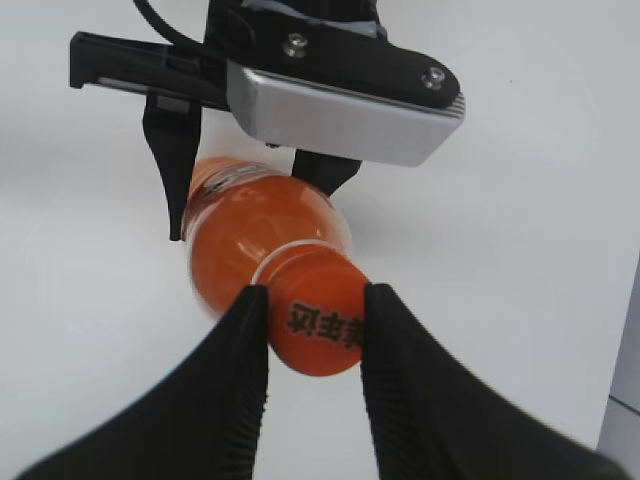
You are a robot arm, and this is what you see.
The bottle located at (x=258, y=227) within 0.9 in of the fingers' ends?
No
